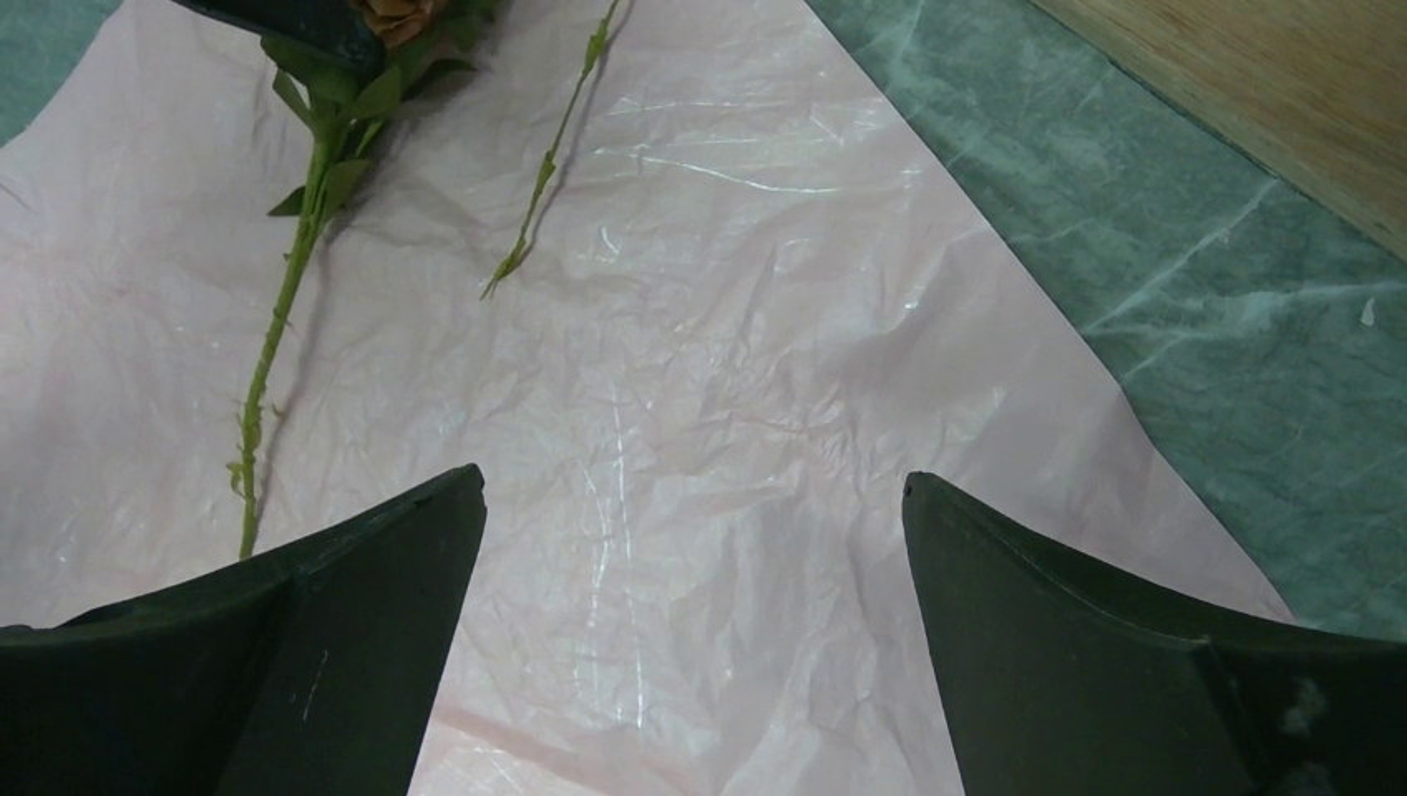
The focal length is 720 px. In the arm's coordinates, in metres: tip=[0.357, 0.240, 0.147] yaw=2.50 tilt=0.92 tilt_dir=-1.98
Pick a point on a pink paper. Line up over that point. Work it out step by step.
Pink paper: pixel (774, 335)
Where the gripper would land: (805, 449)
Offset right in the image ≈ -0.011 m
Offset up in the image ≈ 0.043 m
Image right, in the arm's axes = (cos(yaw), sin(yaw)) = (cos(2.50), sin(2.50)) = (-0.801, 0.598)
Image up, in the arm's axes = (-sin(yaw), cos(yaw)) = (-0.598, -0.801)
Move = offset right × image right + offset up × image up = -0.011 × (-0.801, 0.598) + 0.043 × (-0.598, -0.801) = (-0.017, -0.041) m
New position = tip + move = (0.357, 0.240) + (-0.017, -0.041) = (0.340, 0.199) m
Length of the move = √((-0.017)² + (-0.041)²) = 0.044 m
Already lined up (within 0.02 m)? 0.044 ≥ 0.02, so no
